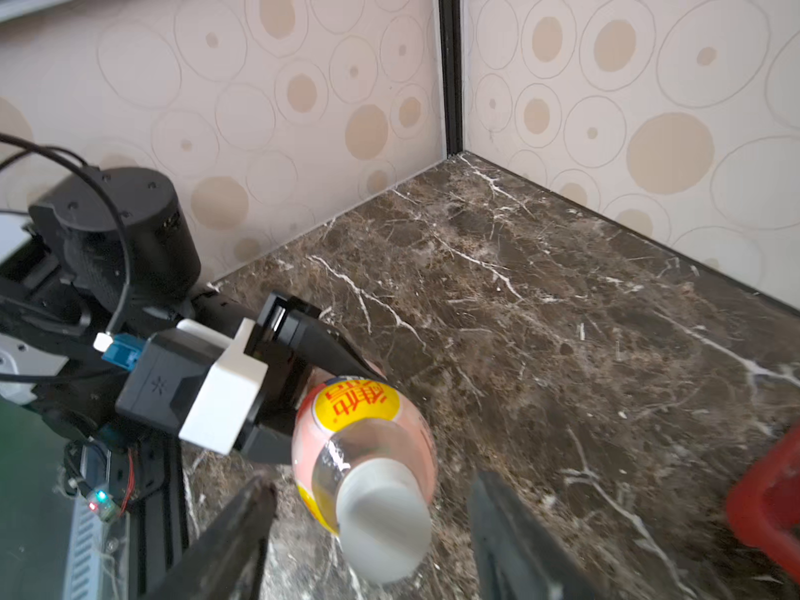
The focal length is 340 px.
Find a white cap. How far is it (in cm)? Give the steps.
Position in the image: (379, 507)
Opposite edges: (339, 530), (427, 508)
Span in the image = √((427 - 339)² + (530 - 508)²) = 91 px
Actual span ≈ 2.8 cm
Depth = focal length × actual span / span in the image = 340 × 2.8 / 91 = 10.5 cm
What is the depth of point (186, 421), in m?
0.13
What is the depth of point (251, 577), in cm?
8.0
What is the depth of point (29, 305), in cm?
21.7
